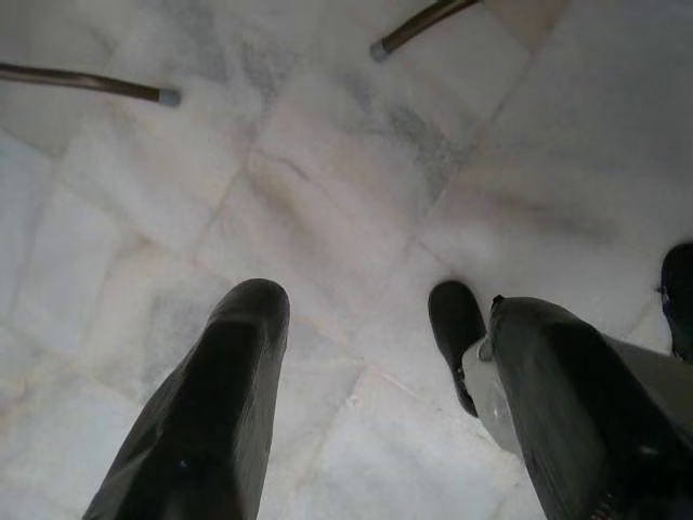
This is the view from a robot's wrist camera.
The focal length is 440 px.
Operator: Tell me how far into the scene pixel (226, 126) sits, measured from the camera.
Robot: I'd say 66.2cm.
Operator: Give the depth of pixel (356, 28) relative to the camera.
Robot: Roughly 62.8cm from the viewpoint.
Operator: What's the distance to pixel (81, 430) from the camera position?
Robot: It's roughly 73.2cm from the lens.
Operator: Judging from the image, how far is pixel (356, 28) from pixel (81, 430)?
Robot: About 77.6cm apart.
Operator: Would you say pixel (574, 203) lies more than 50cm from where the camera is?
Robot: Yes
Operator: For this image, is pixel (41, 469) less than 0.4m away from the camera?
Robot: No
